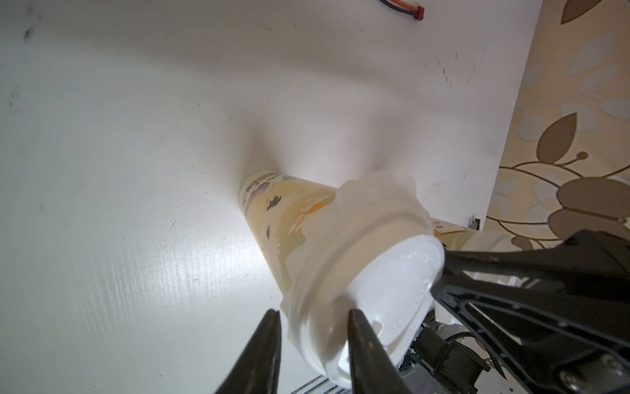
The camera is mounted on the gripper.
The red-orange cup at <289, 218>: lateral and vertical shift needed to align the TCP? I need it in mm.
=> You point straight at the red-orange cup at <289, 218> after moving 16 mm to the left and 16 mm up.
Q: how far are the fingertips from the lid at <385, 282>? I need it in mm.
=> The lid at <385, 282> sits 36 mm from the gripper's fingertips.
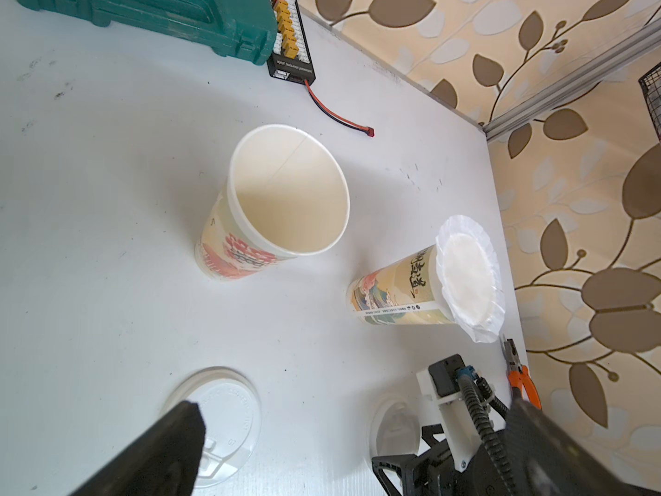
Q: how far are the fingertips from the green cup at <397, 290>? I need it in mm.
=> The green cup at <397, 290> sits 238 mm from the gripper's fingertips.
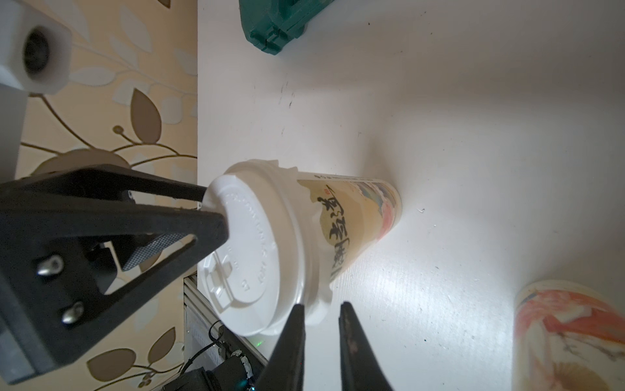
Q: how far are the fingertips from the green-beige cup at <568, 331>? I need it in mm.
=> The green-beige cup at <568, 331> sits 128 mm from the gripper's fingertips.
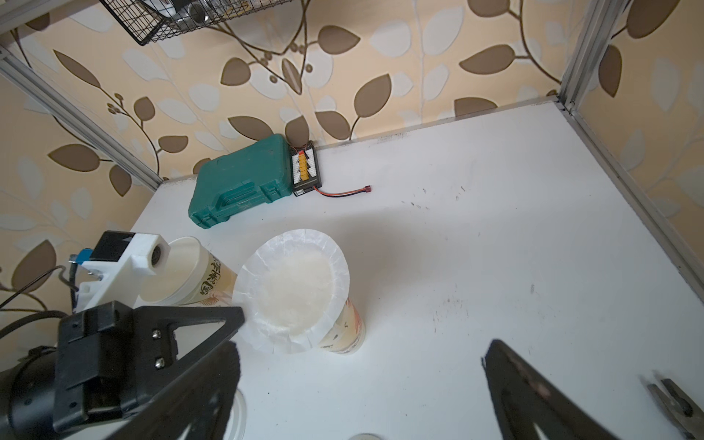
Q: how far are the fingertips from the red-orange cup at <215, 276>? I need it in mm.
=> The red-orange cup at <215, 276> sits 318 mm from the gripper's fingertips.
